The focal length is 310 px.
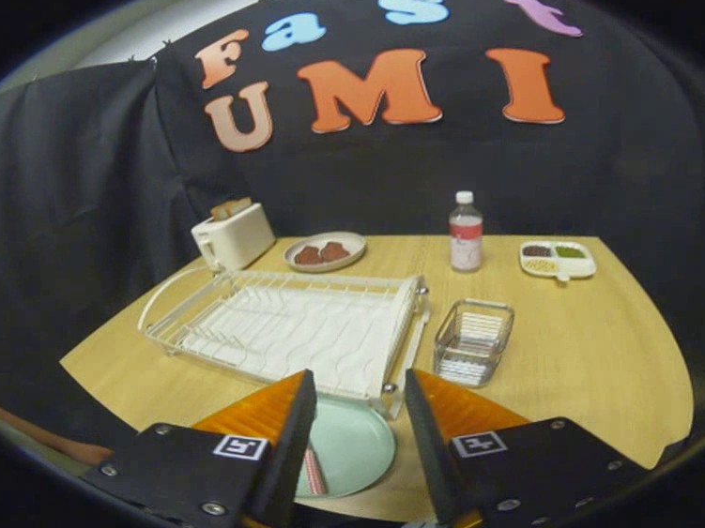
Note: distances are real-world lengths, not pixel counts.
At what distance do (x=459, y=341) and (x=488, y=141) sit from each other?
51.0 centimetres

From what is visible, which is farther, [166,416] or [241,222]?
[241,222]

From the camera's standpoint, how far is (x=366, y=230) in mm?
829

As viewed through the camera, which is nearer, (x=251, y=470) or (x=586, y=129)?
(x=251, y=470)

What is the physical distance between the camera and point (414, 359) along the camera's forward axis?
38.7 centimetres

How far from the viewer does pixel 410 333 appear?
16.98 inches

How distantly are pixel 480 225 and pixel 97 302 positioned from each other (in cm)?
122.7

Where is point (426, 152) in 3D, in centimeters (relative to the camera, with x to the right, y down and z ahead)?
(17.2, -29.7, 65.6)

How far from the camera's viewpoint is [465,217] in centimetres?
50.7

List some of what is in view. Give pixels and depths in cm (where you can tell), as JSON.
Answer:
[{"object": "wooden counter", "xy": [585, 370], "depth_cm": 28.9}, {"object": "wire basket", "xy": [473, 341]}, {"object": "pale green plate", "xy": [355, 445], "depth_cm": 27.4}, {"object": "dish rack", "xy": [294, 328], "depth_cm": 48.4}, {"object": "bottle", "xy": [465, 233], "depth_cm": 51.4}, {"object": "toaster", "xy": [232, 236], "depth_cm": 68.9}]

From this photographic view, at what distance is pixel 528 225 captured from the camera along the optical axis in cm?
66.1

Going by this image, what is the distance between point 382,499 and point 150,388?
0.406 m

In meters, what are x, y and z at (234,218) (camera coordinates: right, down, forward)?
(-0.284, -0.128, 0.695)

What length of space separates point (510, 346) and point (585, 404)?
0.490ft

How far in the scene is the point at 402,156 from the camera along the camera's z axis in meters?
0.681

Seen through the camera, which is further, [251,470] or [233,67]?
[233,67]

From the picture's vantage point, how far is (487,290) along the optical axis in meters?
0.502

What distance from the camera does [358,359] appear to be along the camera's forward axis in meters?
0.398
